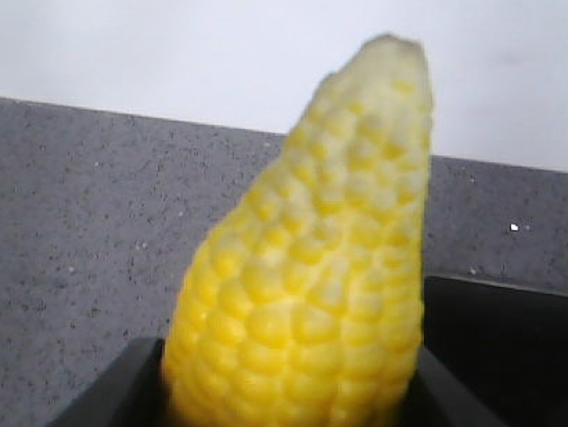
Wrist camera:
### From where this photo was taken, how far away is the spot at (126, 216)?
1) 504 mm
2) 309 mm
1

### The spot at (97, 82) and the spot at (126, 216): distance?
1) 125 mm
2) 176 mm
1

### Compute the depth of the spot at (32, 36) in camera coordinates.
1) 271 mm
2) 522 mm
2

